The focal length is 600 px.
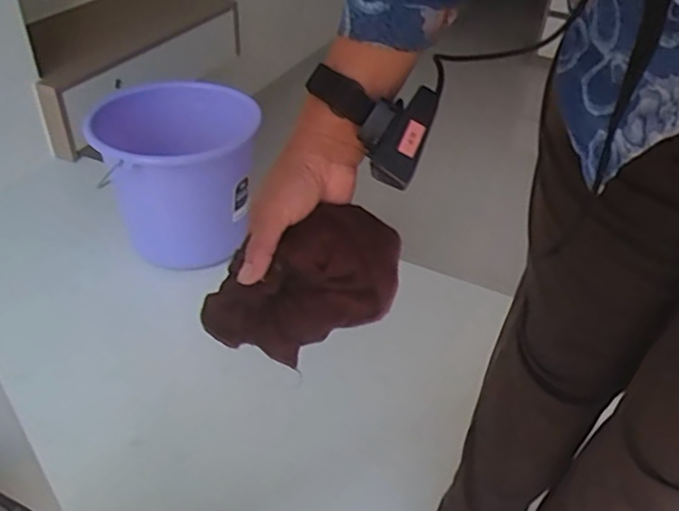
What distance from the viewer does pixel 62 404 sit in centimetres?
115.2

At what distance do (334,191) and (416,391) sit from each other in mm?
674

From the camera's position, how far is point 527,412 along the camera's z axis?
680mm

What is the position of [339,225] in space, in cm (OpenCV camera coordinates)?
(0.0, -2.3, 46.2)

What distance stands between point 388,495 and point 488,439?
39.7 cm

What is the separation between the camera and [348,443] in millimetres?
1032

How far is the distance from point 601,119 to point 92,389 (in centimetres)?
109.4

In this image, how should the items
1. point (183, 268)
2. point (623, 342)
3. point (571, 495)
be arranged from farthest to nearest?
point (183, 268)
point (571, 495)
point (623, 342)

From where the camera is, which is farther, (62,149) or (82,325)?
(62,149)

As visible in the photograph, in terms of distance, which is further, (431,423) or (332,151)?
(431,423)

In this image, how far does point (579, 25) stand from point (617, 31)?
59 millimetres

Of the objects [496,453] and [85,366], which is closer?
[496,453]

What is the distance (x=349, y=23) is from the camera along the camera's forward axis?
0.44 metres

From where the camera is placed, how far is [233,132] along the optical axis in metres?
1.46

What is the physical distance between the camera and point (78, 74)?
6.589 ft

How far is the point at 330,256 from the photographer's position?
18.14 inches

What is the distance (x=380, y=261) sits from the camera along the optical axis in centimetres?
47.0

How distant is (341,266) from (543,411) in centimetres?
35.3

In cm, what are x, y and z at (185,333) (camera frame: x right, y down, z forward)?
(-34.2, 17.2, 133.2)

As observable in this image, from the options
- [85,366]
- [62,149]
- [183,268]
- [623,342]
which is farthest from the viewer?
[62,149]

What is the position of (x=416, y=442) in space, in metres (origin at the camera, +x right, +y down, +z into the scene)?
(0.136, 0.330, 1.065)

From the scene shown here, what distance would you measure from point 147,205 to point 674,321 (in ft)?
3.43

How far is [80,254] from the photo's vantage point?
124.6 centimetres
